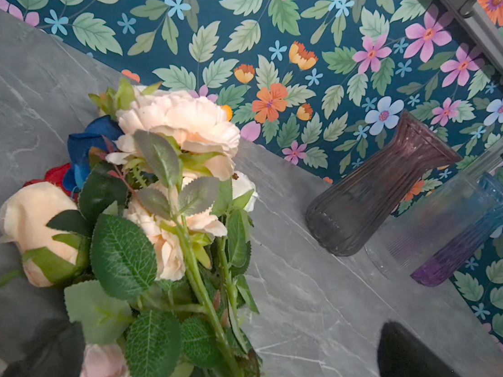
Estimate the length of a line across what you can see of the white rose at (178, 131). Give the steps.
True span ≈ 7.1 cm
Edge pixels: (118, 122), (238, 141)
Span in the image = sqrt((238 - 118)^2 + (141 - 122)^2) = 121 px
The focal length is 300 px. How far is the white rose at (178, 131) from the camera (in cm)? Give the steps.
Depth = focal length * true span / span in the image = 300 * 7.1 / 121 = 17.6 cm
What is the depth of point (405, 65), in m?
0.616
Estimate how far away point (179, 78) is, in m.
0.548
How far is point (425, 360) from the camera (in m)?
0.078
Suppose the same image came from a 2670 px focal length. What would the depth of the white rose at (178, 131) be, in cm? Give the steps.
Depth = focal length * true span / span in the image = 2670 * 7.1 / 121 = 156.7 cm
